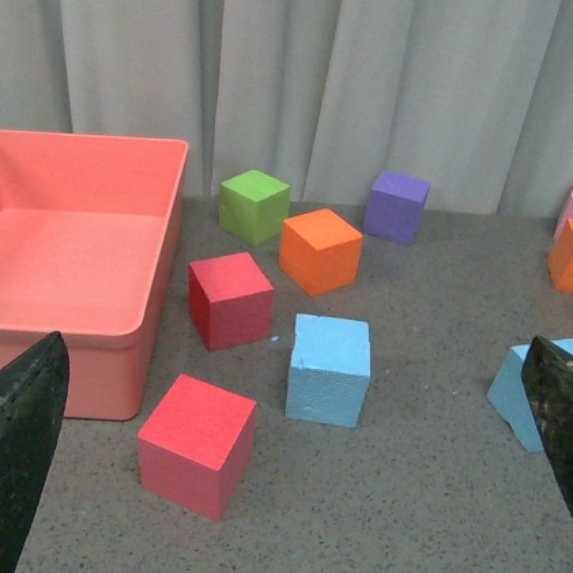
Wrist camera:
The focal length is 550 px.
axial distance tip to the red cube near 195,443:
0.162 metres.
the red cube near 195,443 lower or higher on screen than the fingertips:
Lower.
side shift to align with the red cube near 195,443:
0.038 metres left.
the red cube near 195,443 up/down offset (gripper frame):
0.208 metres down.
